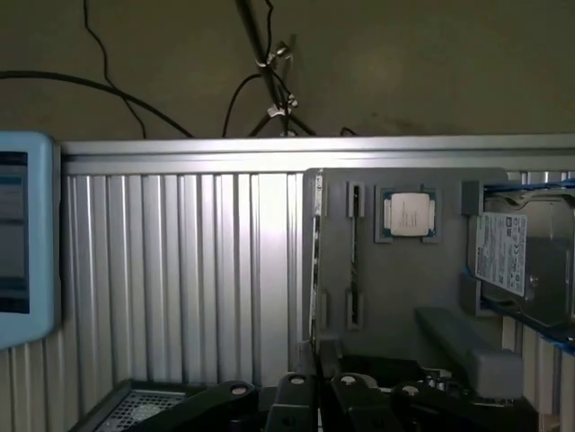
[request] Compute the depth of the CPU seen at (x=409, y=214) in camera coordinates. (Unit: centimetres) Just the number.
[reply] 34.3
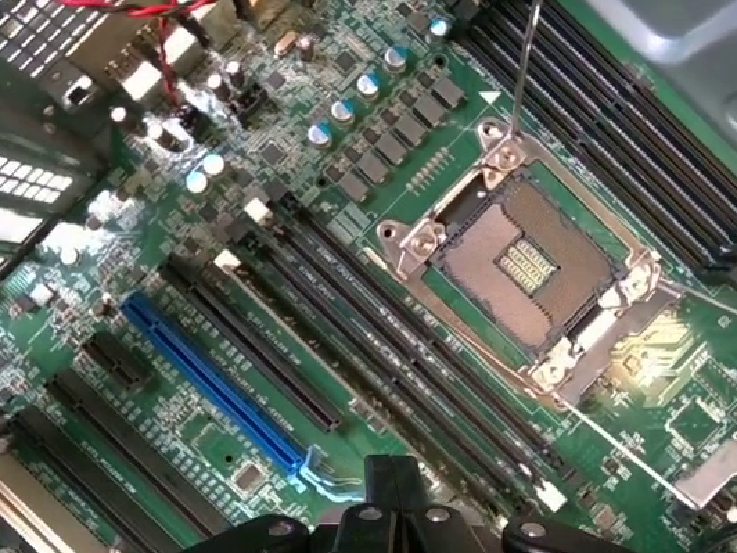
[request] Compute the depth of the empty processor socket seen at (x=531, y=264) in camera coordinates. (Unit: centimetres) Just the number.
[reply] 21.7
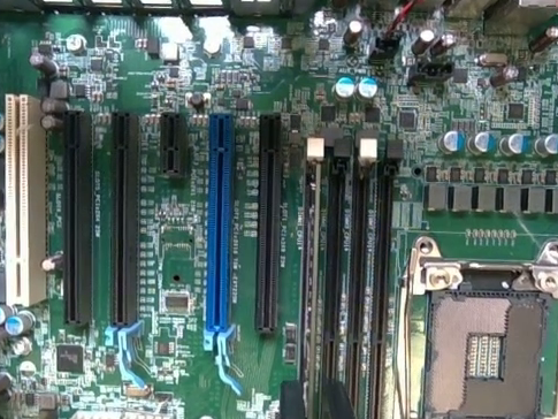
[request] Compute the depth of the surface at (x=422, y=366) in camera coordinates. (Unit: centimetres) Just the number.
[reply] 19.6
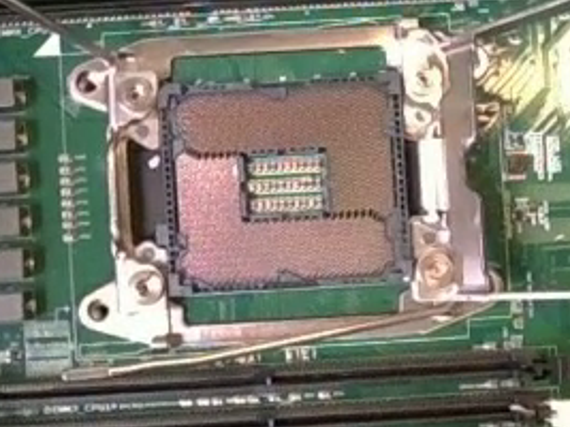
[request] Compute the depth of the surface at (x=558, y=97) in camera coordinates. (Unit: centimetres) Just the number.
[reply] 21.3
